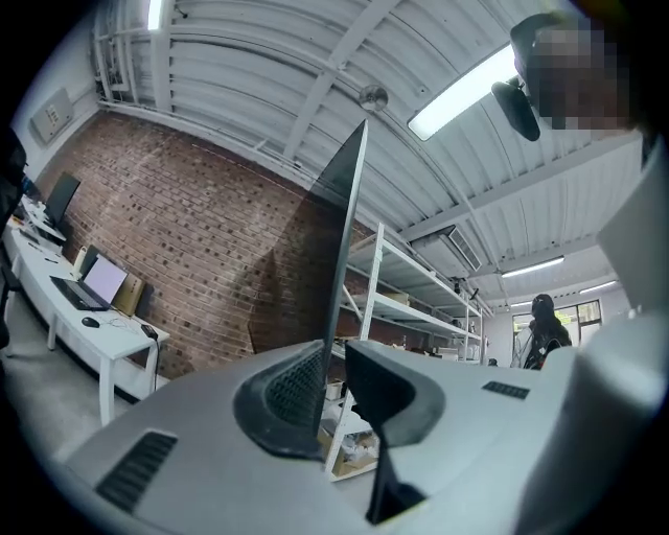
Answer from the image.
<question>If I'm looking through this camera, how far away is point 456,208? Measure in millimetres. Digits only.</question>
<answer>1673</answer>
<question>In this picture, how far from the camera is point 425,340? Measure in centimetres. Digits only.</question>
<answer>218.8</answer>
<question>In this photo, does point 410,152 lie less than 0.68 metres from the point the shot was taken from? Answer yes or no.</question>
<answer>No</answer>
